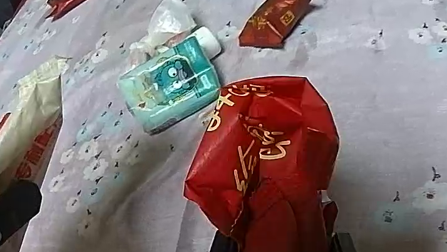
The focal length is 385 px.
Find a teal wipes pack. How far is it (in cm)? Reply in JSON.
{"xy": [171, 85], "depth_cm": 31.0}
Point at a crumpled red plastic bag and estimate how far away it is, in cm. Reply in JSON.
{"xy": [268, 160], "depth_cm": 11.0}
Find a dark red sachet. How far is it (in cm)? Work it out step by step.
Position in the image: (278, 16)
Endpoints: (258, 7), (292, 33)
Size in the image = sqrt((292 - 258)**2 + (33 - 7)**2) = 43 px
True size ~ 3.9 cm
Depth = focal length * true size / size in the image = 385 * 3.9 / 43 = 34.9 cm
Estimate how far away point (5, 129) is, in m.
0.145
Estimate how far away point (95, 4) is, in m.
0.518
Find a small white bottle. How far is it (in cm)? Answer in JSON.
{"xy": [206, 38], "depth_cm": 34.0}
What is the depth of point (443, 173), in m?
0.231
